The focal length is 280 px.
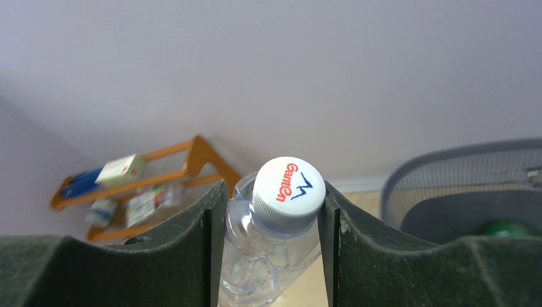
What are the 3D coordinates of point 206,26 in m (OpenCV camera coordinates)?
(-0.115, -0.215, 0.452)

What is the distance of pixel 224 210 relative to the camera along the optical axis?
0.408 ft

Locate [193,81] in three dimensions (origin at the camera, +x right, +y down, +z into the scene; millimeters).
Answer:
(-164, -149, 545)

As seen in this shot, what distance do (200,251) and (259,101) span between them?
19.32 inches

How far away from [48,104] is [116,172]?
24.8cm

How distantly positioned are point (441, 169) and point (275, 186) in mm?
342

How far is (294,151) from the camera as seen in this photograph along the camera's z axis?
662 millimetres

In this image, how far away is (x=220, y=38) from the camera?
0.464 metres

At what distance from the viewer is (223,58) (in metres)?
0.494

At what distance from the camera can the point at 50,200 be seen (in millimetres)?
767

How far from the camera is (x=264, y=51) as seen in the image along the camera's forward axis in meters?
0.469

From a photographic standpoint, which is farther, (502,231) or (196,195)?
(196,195)

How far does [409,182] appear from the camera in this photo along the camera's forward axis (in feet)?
1.262

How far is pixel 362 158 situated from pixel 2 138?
899mm

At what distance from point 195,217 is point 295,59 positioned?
16.73 inches

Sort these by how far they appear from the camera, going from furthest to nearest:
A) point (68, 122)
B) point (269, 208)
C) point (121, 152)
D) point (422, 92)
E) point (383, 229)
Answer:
point (121, 152), point (68, 122), point (422, 92), point (269, 208), point (383, 229)

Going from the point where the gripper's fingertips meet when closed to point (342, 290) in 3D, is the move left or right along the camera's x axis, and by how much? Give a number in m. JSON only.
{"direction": "right", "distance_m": 0.023}

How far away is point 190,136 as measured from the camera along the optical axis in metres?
0.680

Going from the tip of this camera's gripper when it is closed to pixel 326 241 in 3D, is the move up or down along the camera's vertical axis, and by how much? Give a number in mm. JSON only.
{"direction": "down", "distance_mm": 19}

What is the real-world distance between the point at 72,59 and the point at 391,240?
695 mm

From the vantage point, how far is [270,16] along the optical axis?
1.385ft

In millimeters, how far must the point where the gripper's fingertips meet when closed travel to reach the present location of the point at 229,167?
580

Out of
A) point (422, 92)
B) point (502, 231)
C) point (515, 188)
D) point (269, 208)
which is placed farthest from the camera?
point (422, 92)

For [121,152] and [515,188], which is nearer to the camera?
[515,188]

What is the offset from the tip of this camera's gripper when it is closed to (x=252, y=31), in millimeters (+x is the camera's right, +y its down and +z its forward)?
(-37, -219, 297)

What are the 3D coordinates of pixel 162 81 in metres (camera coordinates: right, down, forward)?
(-0.230, -0.154, 0.558)
